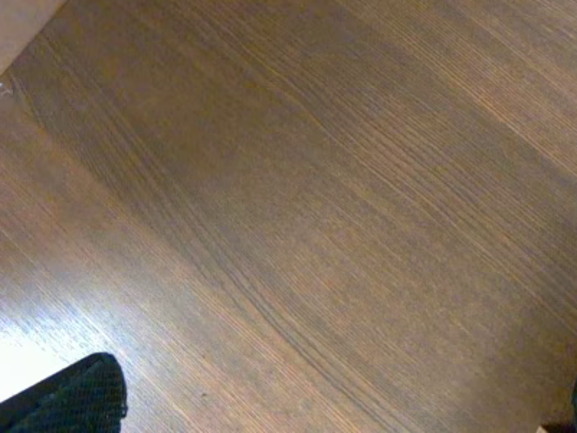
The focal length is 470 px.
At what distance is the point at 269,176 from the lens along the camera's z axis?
435 millimetres

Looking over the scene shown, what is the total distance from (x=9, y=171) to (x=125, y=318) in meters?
0.192

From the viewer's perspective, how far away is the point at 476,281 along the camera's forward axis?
1.244 ft

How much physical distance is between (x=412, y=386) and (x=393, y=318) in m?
0.058

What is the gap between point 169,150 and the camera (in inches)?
18.20

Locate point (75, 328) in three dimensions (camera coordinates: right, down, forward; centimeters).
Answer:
(-19.2, 10.3, 46.2)

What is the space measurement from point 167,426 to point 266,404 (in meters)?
0.091

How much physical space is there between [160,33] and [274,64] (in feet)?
0.401

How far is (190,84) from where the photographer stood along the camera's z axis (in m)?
0.466

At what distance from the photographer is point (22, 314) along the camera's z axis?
476mm

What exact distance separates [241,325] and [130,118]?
22.7cm

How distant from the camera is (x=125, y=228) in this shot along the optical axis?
18.20 inches

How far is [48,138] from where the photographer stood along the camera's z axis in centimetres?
49.4

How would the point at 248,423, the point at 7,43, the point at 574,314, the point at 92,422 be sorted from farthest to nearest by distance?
1. the point at 7,43
2. the point at 248,423
3. the point at 574,314
4. the point at 92,422

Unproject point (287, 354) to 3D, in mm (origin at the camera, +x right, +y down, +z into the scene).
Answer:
(0, 119, 411)

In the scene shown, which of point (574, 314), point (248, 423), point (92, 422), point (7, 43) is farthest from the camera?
point (7, 43)

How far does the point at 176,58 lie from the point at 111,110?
81mm

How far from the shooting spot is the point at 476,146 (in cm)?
39.3

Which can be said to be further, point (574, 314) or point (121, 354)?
point (121, 354)

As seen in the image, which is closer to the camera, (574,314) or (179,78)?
(574,314)

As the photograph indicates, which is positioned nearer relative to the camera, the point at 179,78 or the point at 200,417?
the point at 200,417

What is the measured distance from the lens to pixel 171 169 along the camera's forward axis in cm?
45.9

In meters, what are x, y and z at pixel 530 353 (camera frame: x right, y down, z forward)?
(0.199, 0.113, 0.362)
